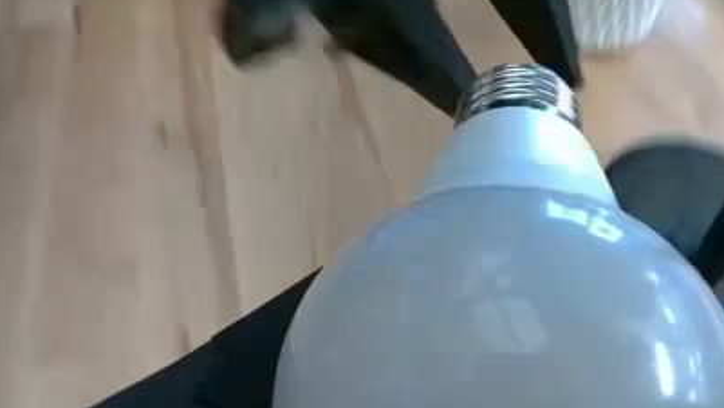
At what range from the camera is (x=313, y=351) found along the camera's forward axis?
0.213 ft

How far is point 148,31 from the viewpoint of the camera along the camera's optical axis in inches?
16.47

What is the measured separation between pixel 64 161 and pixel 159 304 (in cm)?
11.3

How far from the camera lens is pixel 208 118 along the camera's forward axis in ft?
1.190

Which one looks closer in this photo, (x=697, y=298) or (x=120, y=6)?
(x=697, y=298)

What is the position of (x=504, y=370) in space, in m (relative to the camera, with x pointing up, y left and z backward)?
(-0.016, -0.014, -0.056)

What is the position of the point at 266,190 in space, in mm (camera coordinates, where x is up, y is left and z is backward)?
(8, 50, -326)

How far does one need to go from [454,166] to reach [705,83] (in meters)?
0.395

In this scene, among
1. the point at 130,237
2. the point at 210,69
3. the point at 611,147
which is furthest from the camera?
the point at 210,69

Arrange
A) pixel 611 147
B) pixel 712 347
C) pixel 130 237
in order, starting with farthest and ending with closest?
pixel 611 147
pixel 130 237
pixel 712 347

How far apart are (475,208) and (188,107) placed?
0.328 meters

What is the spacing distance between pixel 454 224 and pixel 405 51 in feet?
0.504

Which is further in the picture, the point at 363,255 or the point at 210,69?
the point at 210,69

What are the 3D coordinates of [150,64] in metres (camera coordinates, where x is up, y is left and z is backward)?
(0.091, 0.135, -0.395)

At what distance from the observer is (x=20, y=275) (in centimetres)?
29.2

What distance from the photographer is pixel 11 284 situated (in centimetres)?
28.9

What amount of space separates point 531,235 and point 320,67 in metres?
0.349

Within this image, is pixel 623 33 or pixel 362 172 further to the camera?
pixel 623 33

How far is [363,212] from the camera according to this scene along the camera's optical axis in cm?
31.7

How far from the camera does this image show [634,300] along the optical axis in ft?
0.191

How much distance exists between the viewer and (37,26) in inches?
16.53

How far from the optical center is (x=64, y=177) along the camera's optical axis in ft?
1.086

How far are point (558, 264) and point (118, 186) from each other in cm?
30.6
